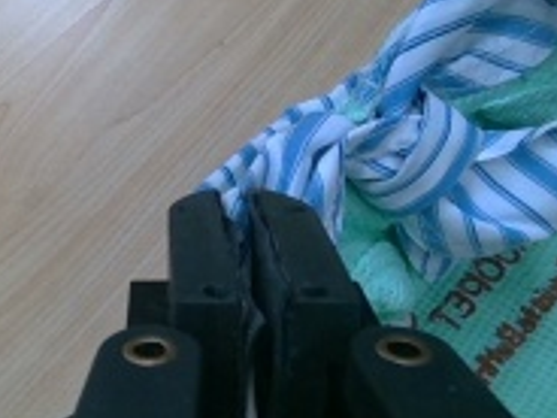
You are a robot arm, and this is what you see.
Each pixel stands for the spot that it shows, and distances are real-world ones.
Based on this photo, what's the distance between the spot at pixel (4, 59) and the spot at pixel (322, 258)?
0.247 meters

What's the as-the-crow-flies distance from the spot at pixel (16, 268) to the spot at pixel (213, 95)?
0.104 meters

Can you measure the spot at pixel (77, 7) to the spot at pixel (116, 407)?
0.273 meters

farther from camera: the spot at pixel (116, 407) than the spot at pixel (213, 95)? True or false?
false

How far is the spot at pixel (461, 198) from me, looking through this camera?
0.130 meters

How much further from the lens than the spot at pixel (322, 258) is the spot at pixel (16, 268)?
0.145 meters

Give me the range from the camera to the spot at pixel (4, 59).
0.282 meters

